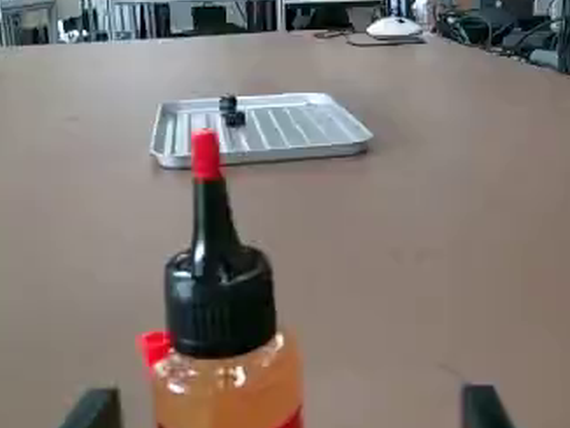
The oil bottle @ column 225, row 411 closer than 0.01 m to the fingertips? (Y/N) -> N
